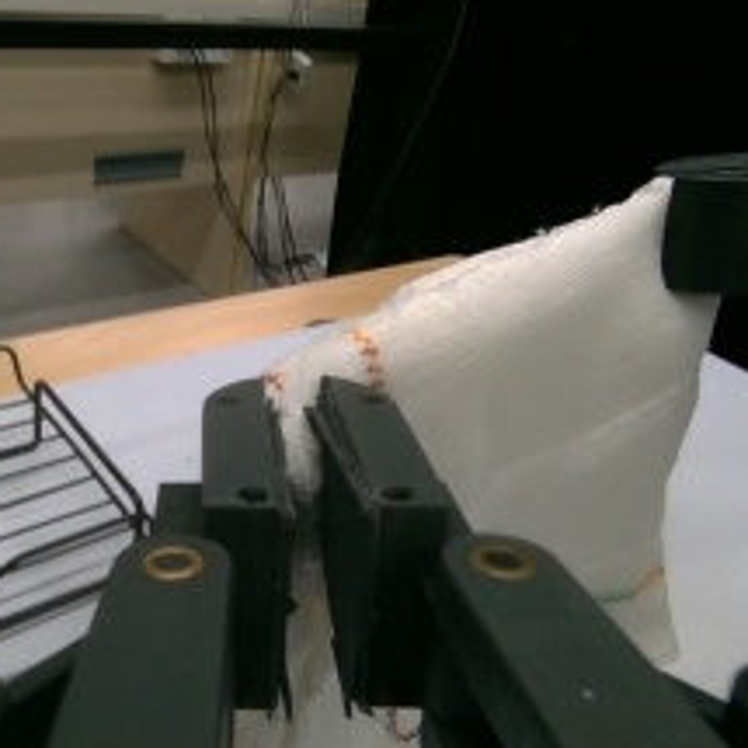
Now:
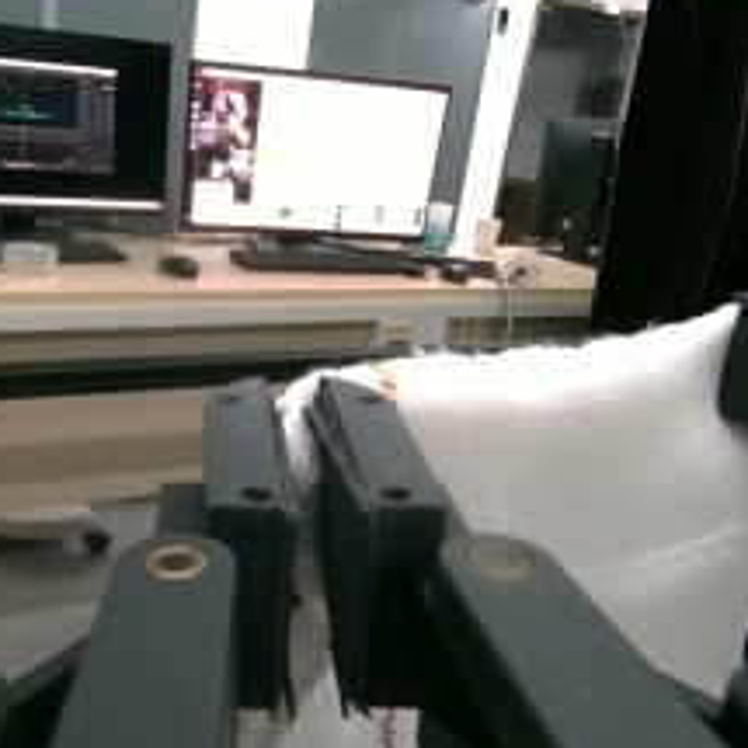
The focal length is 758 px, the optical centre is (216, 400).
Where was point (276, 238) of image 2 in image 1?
out of view
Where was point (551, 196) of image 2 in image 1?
out of view
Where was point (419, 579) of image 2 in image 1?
on the gripper
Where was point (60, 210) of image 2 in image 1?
out of view
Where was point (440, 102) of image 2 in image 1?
out of view
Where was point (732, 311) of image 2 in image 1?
moved
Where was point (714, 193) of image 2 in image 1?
out of view
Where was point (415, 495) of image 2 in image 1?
on the gripper
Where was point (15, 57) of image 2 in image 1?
out of view
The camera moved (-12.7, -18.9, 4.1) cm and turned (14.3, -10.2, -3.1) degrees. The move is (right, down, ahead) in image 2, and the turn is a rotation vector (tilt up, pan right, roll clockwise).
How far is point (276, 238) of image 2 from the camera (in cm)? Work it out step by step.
Match in image 1: out of view, so can't triangulate
Estimated depth ~ 178.4 cm
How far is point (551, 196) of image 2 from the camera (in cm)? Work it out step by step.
Match in image 1: out of view, so can't triangulate
Estimated depth ~ 236.5 cm
